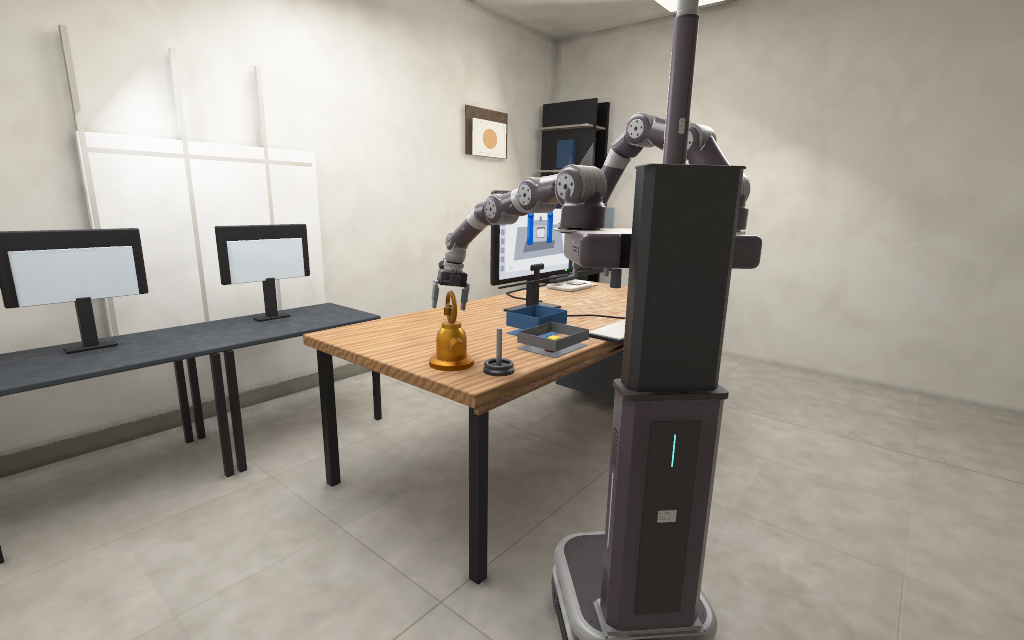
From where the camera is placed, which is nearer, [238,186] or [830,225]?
[238,186]

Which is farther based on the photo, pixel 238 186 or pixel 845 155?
pixel 845 155

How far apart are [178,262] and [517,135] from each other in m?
3.16

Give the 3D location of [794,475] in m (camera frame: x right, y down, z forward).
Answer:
(1.427, 0.785, 2.533)

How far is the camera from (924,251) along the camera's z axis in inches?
138.28

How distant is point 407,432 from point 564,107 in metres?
3.48

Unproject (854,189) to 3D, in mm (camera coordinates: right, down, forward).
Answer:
(2531, -964, 3706)

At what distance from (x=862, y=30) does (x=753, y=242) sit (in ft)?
11.64

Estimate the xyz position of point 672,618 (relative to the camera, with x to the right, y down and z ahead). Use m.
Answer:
(0.411, 0.764, 1.284)

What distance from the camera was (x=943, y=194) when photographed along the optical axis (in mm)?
3399

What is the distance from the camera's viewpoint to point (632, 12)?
4281 millimetres

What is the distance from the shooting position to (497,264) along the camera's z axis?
245.4 cm

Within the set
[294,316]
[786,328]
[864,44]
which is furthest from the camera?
[786,328]

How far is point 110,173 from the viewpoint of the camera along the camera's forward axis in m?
2.46

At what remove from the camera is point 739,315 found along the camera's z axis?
172.26 inches

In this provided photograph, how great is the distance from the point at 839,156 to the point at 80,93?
4.69 metres

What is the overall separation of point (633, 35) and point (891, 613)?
4.58 meters

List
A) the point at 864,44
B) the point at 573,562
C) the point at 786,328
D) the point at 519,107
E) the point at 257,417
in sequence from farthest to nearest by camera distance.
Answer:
the point at 519,107, the point at 786,328, the point at 864,44, the point at 257,417, the point at 573,562

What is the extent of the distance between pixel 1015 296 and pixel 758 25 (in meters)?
2.62

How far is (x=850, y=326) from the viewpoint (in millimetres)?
3867

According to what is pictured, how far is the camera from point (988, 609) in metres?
1.71

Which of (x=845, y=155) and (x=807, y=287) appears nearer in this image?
(x=845, y=155)

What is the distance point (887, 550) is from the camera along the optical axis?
1.99 meters
